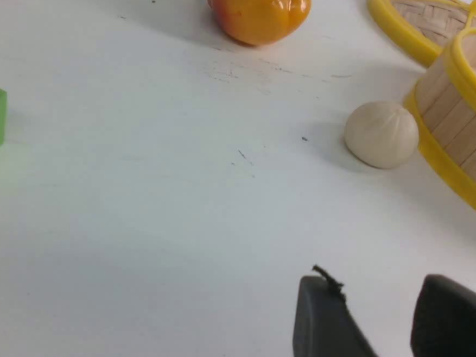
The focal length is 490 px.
I'm about to grab the off-white bun. How wide is it? Give it in centimeters. Reply in plain English.
The breadth of the off-white bun is about 5.2 cm.
If you stretched a string from the basket at 468,99 straight to the off-white bun at 381,132, how long would it be? Give it in centimeters. Reply in plain English.
The Euclidean distance from the basket at 468,99 to the off-white bun at 381,132 measures 7.5 cm.
How far is the basket at 468,99 from where the picture was taken? Give it in centimeters. Reply in plain English.
The distance from the camera to the basket at 468,99 is 36.3 cm.
